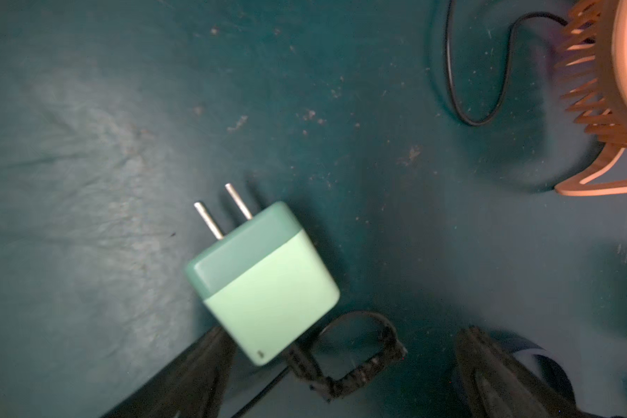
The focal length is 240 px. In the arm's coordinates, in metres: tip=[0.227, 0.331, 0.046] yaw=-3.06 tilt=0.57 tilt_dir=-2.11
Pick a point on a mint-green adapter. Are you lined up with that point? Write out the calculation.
Mint-green adapter: pixel (261, 280)
Spot straight below the gripper: (327, 310)
Error right in the image ≈ -0.034 m
Error up in the image ≈ 0.026 m
Image right, in the arm's axes = (cos(yaw), sin(yaw)) = (cos(-3.06), sin(-3.06)) = (-0.997, -0.082)
Image up, in the arm's axes = (-sin(yaw), cos(yaw)) = (0.082, -0.997)
Move = error right × image right + error up × image up = -0.034 × (-0.997, -0.082) + 0.026 × (0.082, -0.997) = (0.036, -0.023) m
Goal = tip + move = (0.227, 0.331) + (0.036, -0.023) = (0.263, 0.308) m
Length of the move = √(0.036² + (-0.023)²) = 0.043 m
Lined up (within 0.02 m)? 0.043 ≥ 0.02, so no
